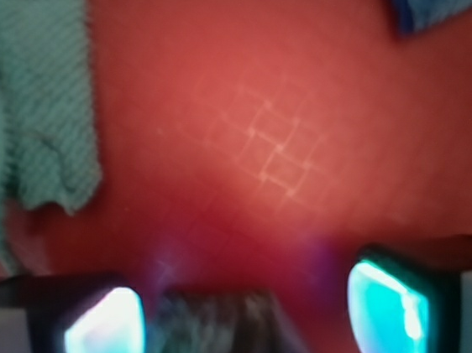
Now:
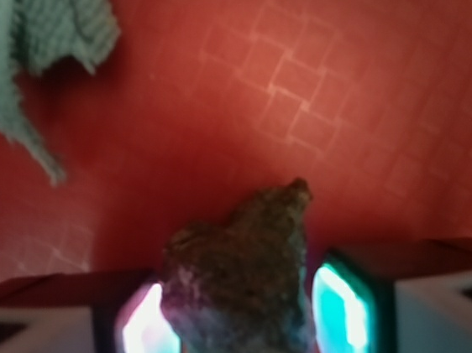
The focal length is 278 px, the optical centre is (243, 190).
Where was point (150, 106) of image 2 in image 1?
[122, 232]
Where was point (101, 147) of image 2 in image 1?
[73, 262]
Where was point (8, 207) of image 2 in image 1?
out of view
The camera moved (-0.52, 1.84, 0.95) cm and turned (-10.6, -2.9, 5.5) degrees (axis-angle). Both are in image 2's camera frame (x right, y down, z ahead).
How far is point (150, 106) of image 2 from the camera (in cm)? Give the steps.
In image 1: (122, 232)
Lens distortion: small
Corrected for the turn = (122, 232) rotated by (10.6, 2.9, -5.5) degrees = (142, 190)
Disparity in y = 190 − 106 = 84 px
Pixels from centre = 190 − 190 = 0 px
Depth = (focal length × move down − pixels from centre × move ahead) / disparity = (278 × 1.84 − 0 × 0.95) / 84 = (511.52 − 0) / 84 = 511.52 / 84 = 6.1 cm
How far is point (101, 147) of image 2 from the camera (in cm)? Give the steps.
In image 1: (73, 262)
Lens distortion: too large to triangulate
Depth by eye ≈ 6.0 cm
